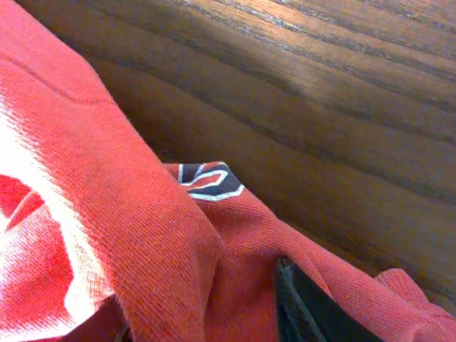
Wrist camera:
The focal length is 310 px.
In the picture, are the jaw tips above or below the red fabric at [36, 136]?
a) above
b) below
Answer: b
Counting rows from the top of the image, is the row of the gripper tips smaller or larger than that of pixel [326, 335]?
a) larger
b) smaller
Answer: b
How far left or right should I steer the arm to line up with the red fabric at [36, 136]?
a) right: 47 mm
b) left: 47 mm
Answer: b
